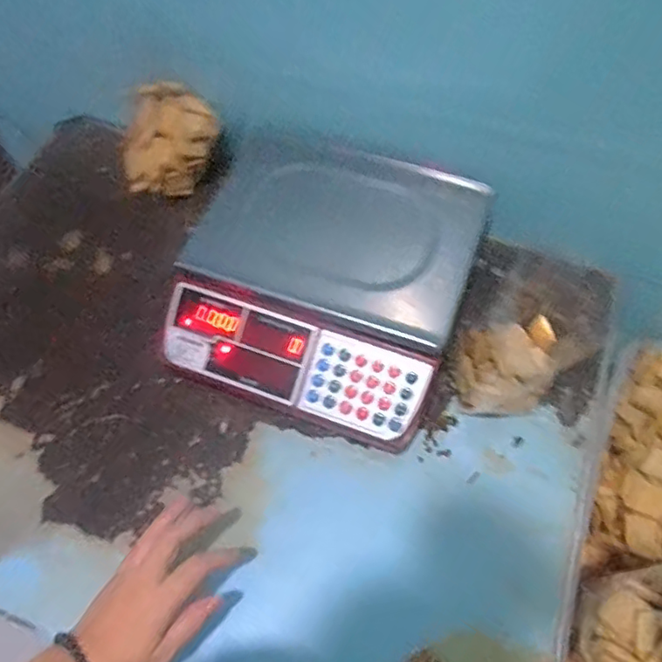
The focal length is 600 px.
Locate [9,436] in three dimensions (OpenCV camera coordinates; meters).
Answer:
(-0.360, 0.118, 0.670)

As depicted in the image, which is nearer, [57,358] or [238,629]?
[238,629]

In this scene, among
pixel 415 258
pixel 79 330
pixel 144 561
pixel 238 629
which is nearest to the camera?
pixel 144 561

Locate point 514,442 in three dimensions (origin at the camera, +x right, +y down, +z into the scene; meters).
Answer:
(0.200, 0.121, 0.651)

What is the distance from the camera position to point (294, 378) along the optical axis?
0.63 m

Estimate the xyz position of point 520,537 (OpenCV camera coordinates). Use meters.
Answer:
(0.189, 0.206, 0.597)

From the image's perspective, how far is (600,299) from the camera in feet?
2.51

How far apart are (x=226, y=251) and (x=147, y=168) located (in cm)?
21.0

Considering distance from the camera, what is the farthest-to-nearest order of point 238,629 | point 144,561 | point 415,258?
point 415,258, point 238,629, point 144,561

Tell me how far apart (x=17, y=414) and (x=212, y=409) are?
0.739 feet

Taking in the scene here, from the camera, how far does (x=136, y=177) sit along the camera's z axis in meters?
0.79

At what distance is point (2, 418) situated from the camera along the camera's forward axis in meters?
0.68

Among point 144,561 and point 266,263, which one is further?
point 266,263

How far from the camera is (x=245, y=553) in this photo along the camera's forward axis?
58.8 cm

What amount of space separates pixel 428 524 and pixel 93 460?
364mm

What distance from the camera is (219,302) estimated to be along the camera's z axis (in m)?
0.65

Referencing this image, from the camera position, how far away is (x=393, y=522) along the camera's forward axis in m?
0.62

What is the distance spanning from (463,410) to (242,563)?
0.28 meters

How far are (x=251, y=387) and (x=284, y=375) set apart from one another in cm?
4.0

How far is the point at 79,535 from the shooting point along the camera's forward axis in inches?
23.95

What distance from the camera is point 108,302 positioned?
2.419ft

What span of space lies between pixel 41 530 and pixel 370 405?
0.36 meters
